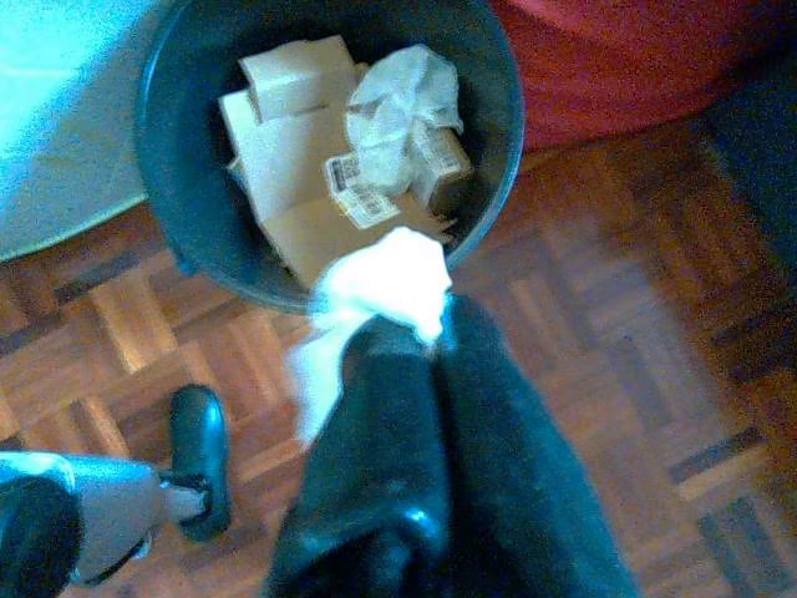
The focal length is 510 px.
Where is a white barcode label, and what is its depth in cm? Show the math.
Position in the image: (366, 206)
Edge pixels: (330, 159), (380, 222)
Size in pixels = sqrt((380 - 330)**2 + (222 - 159)**2) = 80 px
True size ~ 7.8 cm
Depth = focal length * true size / size in pixels = 510 * 7.8 / 80 = 49.7 cm
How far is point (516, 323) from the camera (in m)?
0.684
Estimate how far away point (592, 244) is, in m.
0.682
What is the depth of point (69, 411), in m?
0.669
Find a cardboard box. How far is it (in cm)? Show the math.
Position in the image: (297, 77)
Edge pixels: (249, 88), (354, 65)
Size in pixels = sqrt((354 - 249)**2 + (88 - 65)**2) = 107 px
True size ~ 10.0 cm
Depth = focal length * true size / size in pixels = 510 * 10.0 / 107 = 47.7 cm
